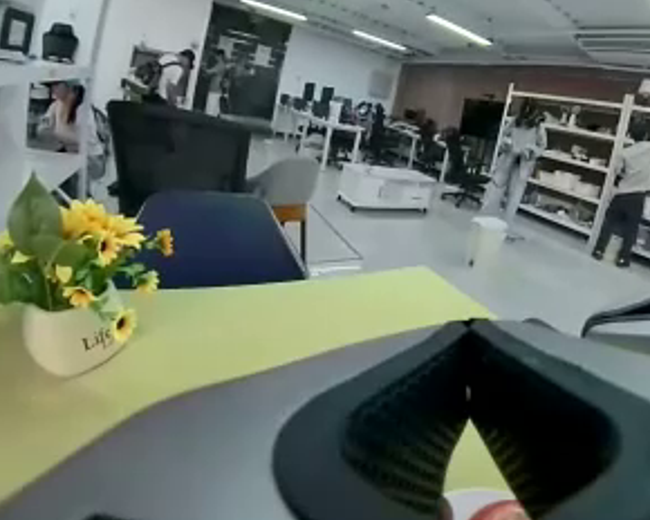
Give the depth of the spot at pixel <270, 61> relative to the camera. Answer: 4802 mm from the camera.
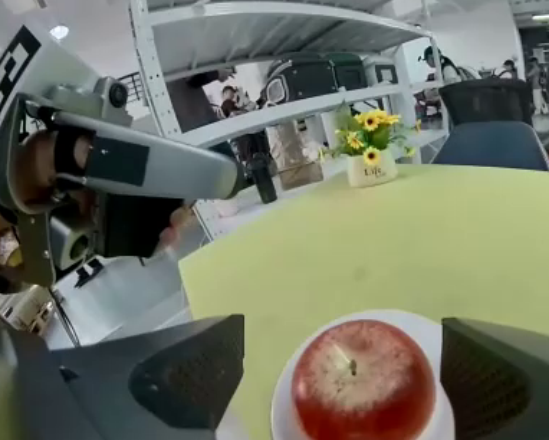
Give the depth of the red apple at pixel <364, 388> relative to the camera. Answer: 76 mm from the camera.
